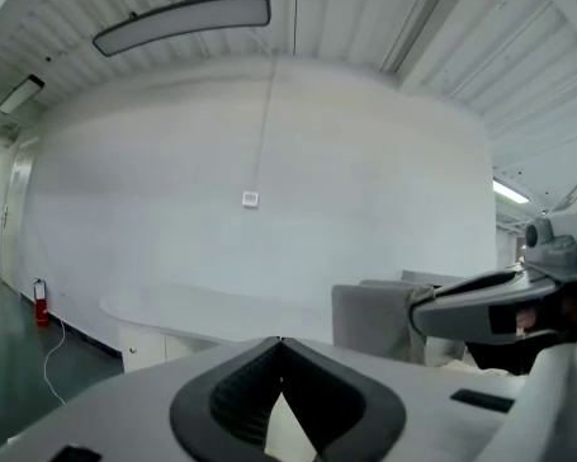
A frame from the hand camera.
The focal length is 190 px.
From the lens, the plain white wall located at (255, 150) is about 117.5 cm away.
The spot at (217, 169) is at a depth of 116.4 cm.
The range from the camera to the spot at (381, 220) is 115.2 cm.
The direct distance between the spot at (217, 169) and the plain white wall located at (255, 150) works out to 27.2 cm.
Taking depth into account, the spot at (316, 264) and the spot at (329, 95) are 116.9 cm apart.
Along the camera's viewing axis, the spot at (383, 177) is 117.3 cm out.
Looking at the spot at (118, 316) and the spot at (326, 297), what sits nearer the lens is the spot at (118, 316).
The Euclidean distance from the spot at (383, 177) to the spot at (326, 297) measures 85.1 cm.
